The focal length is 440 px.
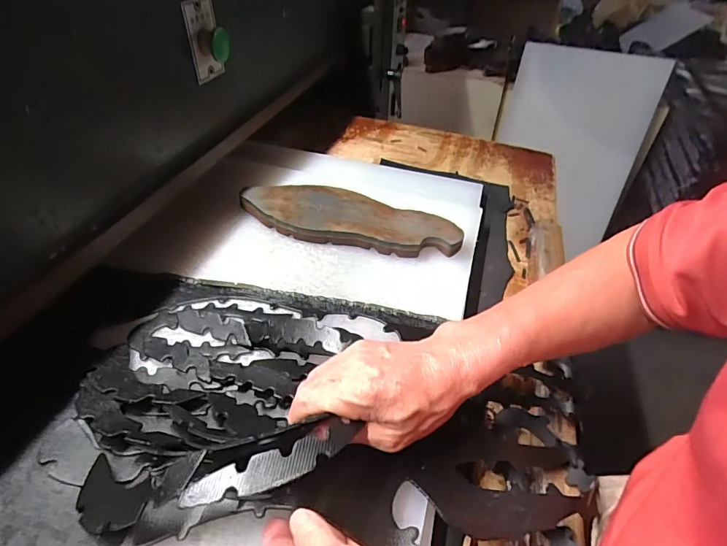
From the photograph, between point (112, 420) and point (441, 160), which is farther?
point (441, 160)

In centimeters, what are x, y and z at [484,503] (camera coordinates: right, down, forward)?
(9.0, 17.2, 32.6)

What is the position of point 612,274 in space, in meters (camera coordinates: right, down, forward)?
(0.204, 0.001, 0.358)

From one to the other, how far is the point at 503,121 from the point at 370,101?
2.780 feet

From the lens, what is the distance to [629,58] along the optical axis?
148.0 cm

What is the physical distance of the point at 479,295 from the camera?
565 mm

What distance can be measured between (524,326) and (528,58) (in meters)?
1.398

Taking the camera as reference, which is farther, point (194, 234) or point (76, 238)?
point (194, 234)

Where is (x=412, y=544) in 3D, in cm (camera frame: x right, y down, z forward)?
(3.2, 18.1, 29.1)

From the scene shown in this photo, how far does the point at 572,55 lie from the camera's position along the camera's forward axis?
1.430m

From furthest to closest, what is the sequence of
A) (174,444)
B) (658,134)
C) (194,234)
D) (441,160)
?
(658,134) → (441,160) → (194,234) → (174,444)

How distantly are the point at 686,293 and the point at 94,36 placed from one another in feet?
2.621

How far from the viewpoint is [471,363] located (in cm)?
32.9

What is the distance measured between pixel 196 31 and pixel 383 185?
32.1cm

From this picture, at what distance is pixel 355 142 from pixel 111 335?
0.584 meters

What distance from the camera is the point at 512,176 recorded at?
79.6 centimetres

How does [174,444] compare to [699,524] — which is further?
[174,444]

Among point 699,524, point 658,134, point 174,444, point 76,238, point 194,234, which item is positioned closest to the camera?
point 699,524

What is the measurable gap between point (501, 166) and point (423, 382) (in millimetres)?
627

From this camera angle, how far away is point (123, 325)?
442 mm

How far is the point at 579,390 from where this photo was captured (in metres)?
0.584

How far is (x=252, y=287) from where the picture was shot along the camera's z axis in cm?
48.5

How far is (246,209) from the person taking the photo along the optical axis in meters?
0.597
